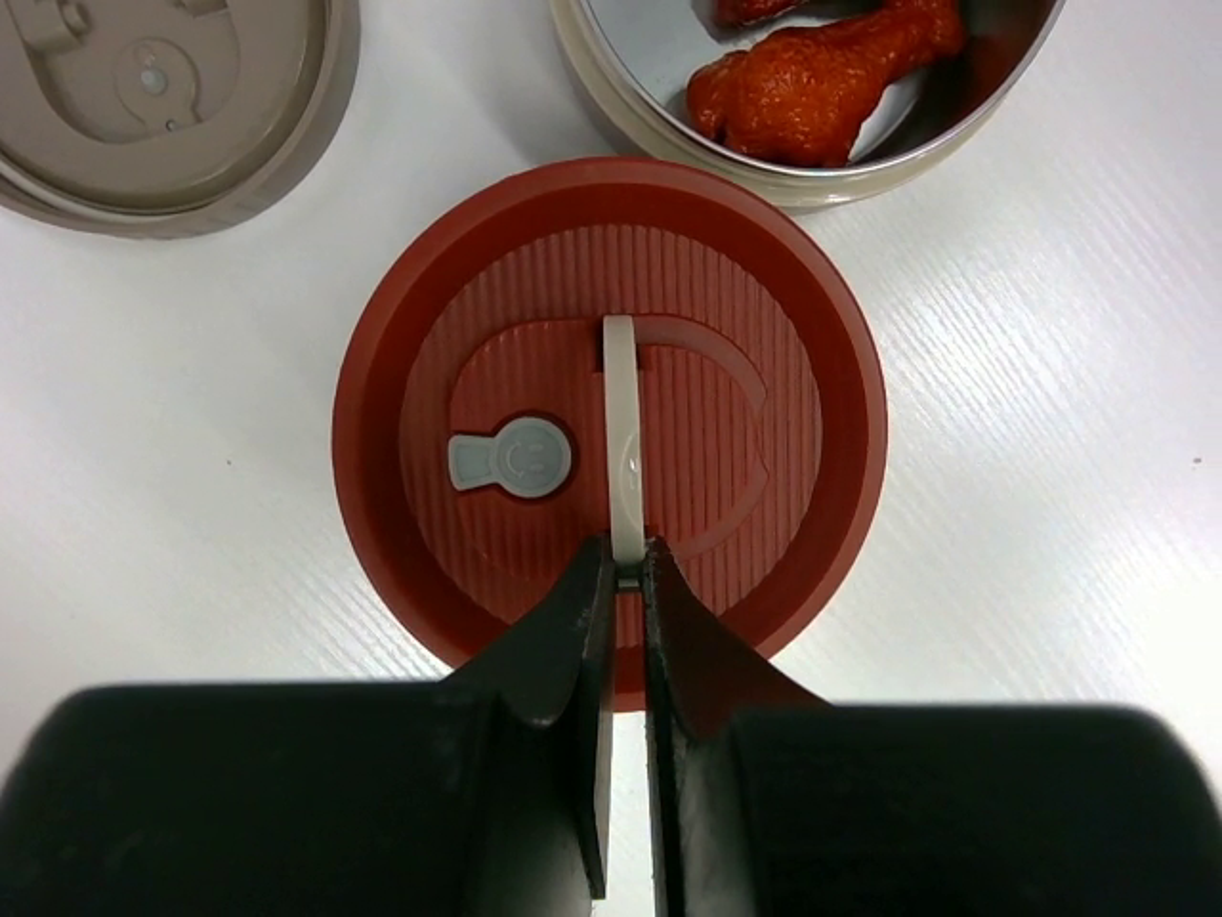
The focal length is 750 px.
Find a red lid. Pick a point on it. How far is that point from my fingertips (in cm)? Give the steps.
Where the fingertips would meet: pixel (625, 556), depth ≈ 14.9 cm
Red lid: pixel (478, 333), depth ≈ 14.8 cm
Forward = object depth − fingertip depth = 14.8 − 14.9 = -0.1 cm
Right of the fingertips ≈ -2.9 cm
Down from the fingertips ≈ -4.4 cm
Straight-line distance = √(forward² + right² + down²) = √((-0.1)² + (-2.9)² + (-4.4)²) = 5.3 cm
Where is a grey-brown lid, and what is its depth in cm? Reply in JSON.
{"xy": [163, 119], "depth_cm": 18.9}
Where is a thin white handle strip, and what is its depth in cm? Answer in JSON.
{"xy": [625, 486], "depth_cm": 13.5}
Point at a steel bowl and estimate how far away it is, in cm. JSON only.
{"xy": [638, 42], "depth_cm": 19.2}
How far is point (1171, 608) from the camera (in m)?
0.237
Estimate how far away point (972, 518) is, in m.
0.228
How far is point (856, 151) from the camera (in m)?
0.197
